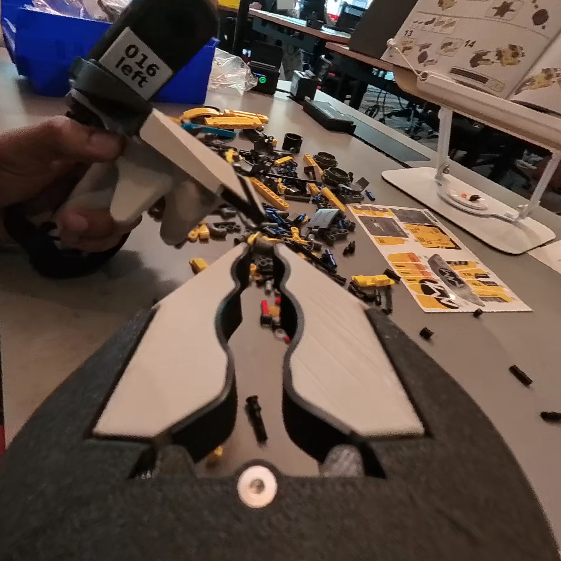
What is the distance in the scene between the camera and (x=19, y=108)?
0.416m

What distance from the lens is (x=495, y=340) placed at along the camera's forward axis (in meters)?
0.289

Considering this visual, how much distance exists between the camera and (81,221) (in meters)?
0.193

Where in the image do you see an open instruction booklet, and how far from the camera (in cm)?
(535, 27), 35.4 cm

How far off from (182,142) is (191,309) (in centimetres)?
9.3

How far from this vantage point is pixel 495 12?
37.8 centimetres

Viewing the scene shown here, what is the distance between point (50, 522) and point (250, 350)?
171mm

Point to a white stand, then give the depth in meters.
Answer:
(468,201), 0.492 meters

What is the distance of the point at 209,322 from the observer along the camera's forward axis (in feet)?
0.294

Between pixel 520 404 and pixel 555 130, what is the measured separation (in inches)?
10.69

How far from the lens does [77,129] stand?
171 millimetres

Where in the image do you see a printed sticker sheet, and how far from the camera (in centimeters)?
[429,260], 36.5 centimeters

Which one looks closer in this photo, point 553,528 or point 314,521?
point 314,521

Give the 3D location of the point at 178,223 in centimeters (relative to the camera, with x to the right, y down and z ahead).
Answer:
(-6.4, -3.5, 19.8)

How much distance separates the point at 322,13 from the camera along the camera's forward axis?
4220 millimetres

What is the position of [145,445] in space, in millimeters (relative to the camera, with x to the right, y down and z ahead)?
(-26, 31, 61)

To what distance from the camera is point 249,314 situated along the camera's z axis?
0.800 feet

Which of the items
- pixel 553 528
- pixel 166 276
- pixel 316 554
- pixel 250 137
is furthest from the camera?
pixel 250 137

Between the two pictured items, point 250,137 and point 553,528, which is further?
point 250,137

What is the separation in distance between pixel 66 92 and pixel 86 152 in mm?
430
